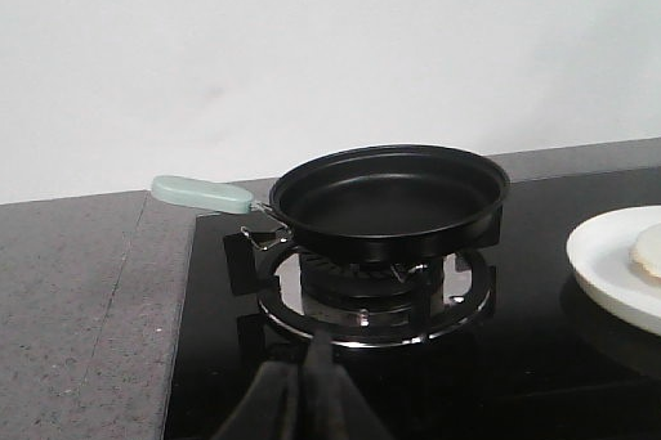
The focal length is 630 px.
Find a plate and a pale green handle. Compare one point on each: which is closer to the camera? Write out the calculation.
Plate: pixel (635, 296), depth: about 43.9 cm
Pale green handle: pixel (181, 191), depth: about 39.4 cm
Comparison: 39.4 < 43.9
Answer: pale green handle
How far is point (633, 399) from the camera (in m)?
0.36
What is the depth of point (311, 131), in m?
0.72
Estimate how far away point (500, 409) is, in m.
0.36
